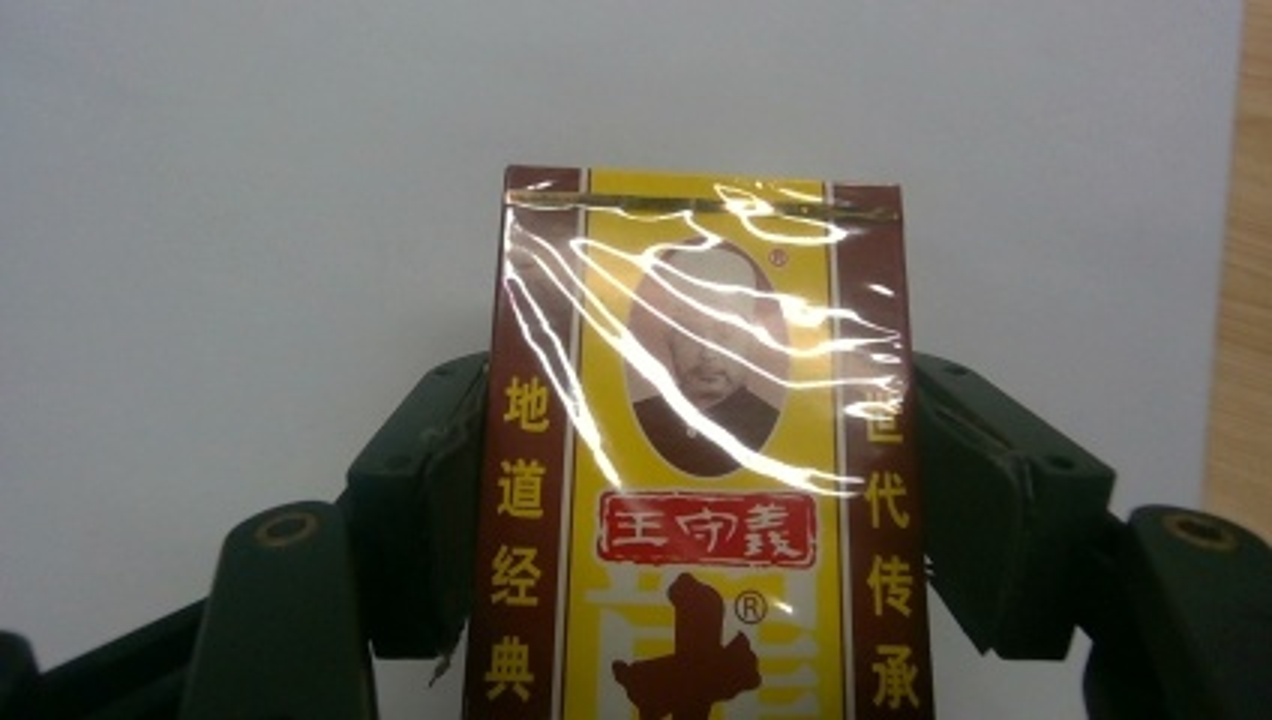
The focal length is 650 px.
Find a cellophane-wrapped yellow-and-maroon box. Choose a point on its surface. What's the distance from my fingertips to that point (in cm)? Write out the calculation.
Where the fingertips would meet: at (686, 397), depth ≈ 11.2 cm
Cellophane-wrapped yellow-and-maroon box: at (700, 538), depth ≈ 7.8 cm
Ahead = object depth - fingertip depth = 7.8 - 11.2 = -3.4 cm
Right of the fingertips ≈ -0.1 cm
Down from the fingertips ≈ 1.5 cm
Straight-line distance = √(ahead² + right² + down²) = √((-3.4)² + (-0.1)² + 1.5²) = 3.7 cm
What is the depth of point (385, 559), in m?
0.067
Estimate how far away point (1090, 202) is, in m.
0.158
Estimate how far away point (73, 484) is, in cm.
13.3
